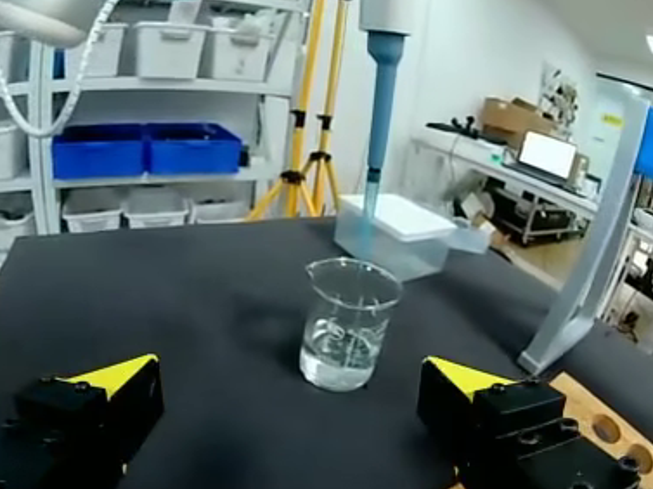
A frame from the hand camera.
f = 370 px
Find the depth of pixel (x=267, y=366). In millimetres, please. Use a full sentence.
The range from the camera to pixel (x=267, y=366) is 270 mm.
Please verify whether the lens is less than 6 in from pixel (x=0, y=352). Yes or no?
No
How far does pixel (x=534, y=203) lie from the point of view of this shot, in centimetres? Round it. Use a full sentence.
The z-distance from the camera to pixel (x=534, y=203) is 277 cm.
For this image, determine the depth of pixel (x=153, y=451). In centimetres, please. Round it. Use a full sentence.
The camera is separated from pixel (x=153, y=451) by 18 cm.
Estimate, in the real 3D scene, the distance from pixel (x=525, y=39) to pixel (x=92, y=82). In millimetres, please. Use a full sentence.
The vector from pixel (x=525, y=39) to pixel (x=92, y=82) has a length of 3882 mm.
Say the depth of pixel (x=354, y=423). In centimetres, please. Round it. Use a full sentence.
Looking through the camera, pixel (x=354, y=423) is about 23 cm away.
